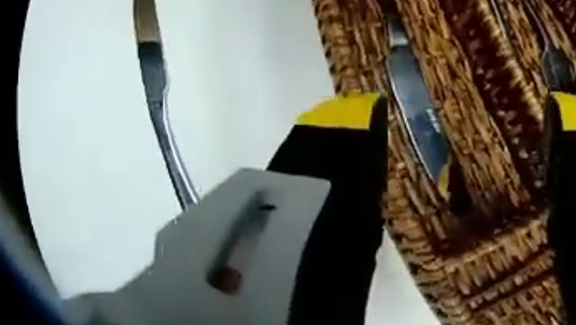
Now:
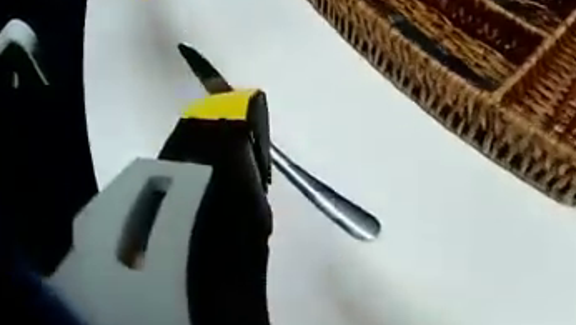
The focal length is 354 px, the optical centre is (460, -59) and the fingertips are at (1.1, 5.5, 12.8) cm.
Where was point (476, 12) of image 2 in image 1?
[505, 88]
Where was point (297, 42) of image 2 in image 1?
[261, 13]
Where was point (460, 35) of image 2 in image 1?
[473, 102]
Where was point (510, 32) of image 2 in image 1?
[534, 138]
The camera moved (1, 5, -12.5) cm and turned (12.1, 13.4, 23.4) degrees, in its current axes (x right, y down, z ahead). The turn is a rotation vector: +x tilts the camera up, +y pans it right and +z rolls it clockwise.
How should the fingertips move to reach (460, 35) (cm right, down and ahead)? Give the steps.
In image 1: (473, 102)
Lens distortion: large, but it mostly cancels out here
Corrected for the turn = (473, 102) rotated by (-12.1, -13.4, -23.4) degrees = (476, 197)
Parallax in y = 197 - 35 = 162 px
Pixels from centre = 197 - (-59) = 256 px
Depth = (focal length * move down - pixels from centre * move ahead) / parallax = (354 * 5 - 256 * (-12.5)) / 162 = (1770 - (-3200)) / 162 = 4970 / 162 = 30.7 cm
Right of the camera: about 0.0 cm
Down from the camera: about 8.4 cm
Offset = (right, down, depth) - fingertips = (0.0, 8.4, 30.7) - (1.1, 5.5, 12.8) = (-1.1, 2.9, 17.9) cm
Between the fingers? no
